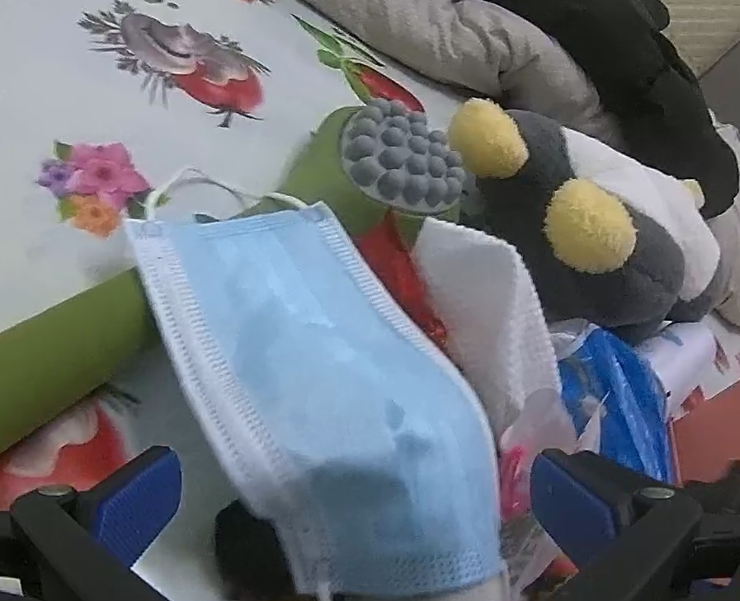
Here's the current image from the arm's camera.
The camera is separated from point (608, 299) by 369 millimetres.
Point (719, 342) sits 702 millimetres from the camera.
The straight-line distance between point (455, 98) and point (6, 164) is 442 millimetres.
